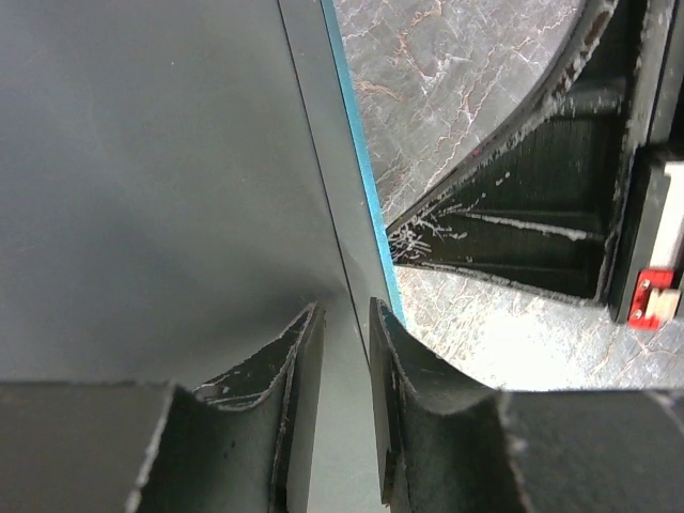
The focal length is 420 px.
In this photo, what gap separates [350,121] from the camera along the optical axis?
151 mm

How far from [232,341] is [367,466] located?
8.4 cm

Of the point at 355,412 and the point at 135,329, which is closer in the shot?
the point at 135,329

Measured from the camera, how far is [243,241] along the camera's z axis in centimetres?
14.0

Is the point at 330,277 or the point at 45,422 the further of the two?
the point at 330,277

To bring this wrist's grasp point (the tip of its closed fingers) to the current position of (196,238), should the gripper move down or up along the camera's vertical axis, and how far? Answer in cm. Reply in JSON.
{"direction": "up", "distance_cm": 2.5}

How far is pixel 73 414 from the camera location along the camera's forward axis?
32mm

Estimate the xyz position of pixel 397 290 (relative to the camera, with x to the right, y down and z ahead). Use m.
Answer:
(0.020, 0.013, 0.173)

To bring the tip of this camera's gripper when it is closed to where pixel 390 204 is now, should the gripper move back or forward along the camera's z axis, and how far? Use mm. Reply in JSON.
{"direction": "forward", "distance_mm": 63}

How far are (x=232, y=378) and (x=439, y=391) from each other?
39mm

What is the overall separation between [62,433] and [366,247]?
5.23 inches

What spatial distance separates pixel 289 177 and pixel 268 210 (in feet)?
0.043

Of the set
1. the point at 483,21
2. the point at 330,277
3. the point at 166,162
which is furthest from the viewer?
the point at 483,21

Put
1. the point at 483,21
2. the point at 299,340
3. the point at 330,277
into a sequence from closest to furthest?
the point at 299,340
the point at 330,277
the point at 483,21

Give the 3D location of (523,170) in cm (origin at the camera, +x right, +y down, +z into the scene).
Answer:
(5.4, -2.7, 12.9)

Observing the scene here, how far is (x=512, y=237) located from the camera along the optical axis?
141 mm

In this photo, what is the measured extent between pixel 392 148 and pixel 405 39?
0.054 meters

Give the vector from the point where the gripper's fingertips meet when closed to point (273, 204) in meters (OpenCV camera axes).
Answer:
(-0.024, -0.037, -0.006)

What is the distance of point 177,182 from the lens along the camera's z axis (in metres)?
0.130

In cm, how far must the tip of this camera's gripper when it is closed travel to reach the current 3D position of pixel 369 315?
1.8

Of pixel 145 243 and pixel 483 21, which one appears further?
pixel 483 21

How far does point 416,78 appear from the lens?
0.211 metres

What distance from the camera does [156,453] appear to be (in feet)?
0.118

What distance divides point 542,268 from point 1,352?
16.8cm

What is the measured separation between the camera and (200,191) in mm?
133

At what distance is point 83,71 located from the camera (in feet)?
0.388

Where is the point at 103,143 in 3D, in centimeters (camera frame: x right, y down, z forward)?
(-7.2, -3.4, 12.2)
